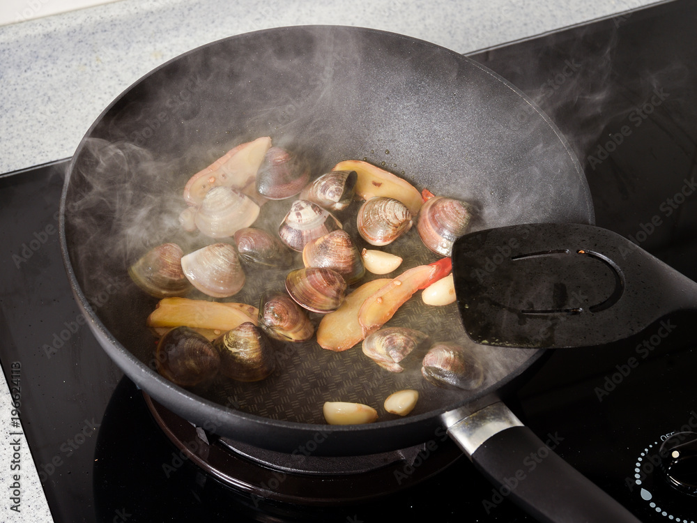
greater camera distance (the pan rim located at (251, 418), the garlic clove located at (348, 413)): The garlic clove
longest extent of the circular burner ring located at (304, 467): 0.172 m
breadth of the pan rim located at (251, 418): 0.255 m
longest extent of the garlic clove located at (348, 413): 0.032 m
the garlic clove located at (348, 413) - width: 0.012 m
width of the open clam shell located at (215, 270) in scene: 0.043 m
